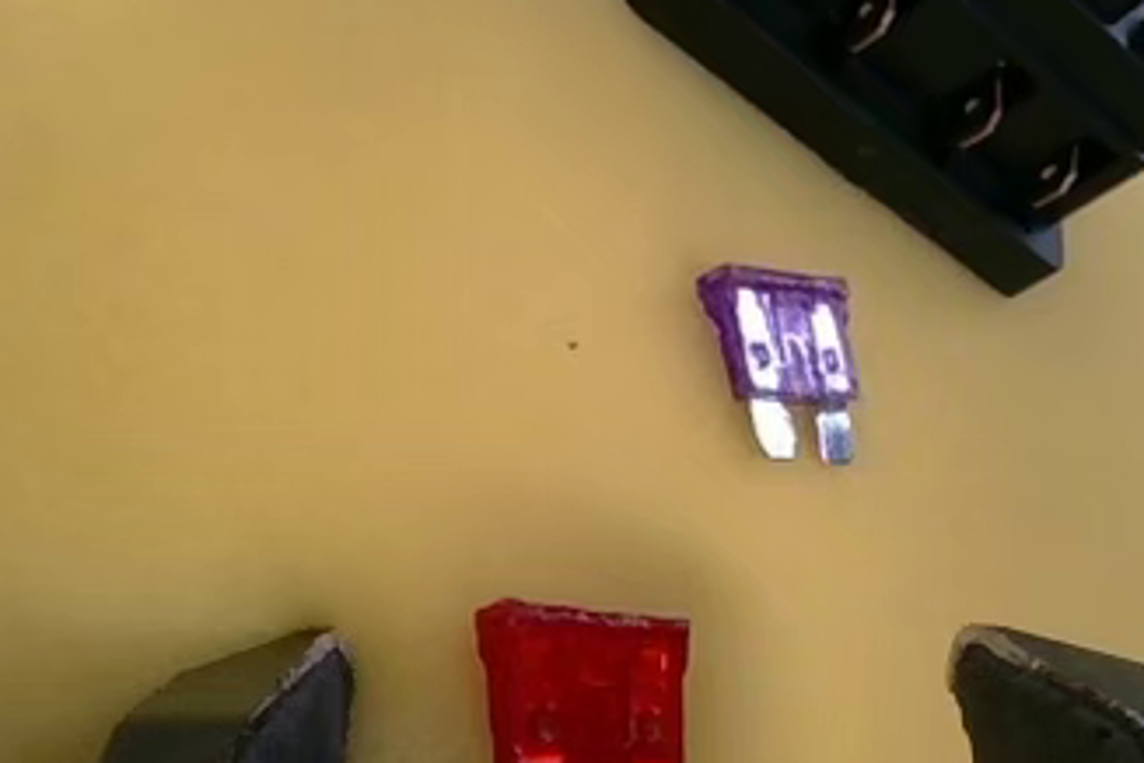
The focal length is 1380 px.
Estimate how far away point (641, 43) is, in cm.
14.1
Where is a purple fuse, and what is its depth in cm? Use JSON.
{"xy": [785, 323], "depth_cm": 13.7}
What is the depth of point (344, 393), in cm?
10.5
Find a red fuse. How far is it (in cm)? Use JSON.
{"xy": [582, 684], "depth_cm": 10.6}
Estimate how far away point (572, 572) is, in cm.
11.3
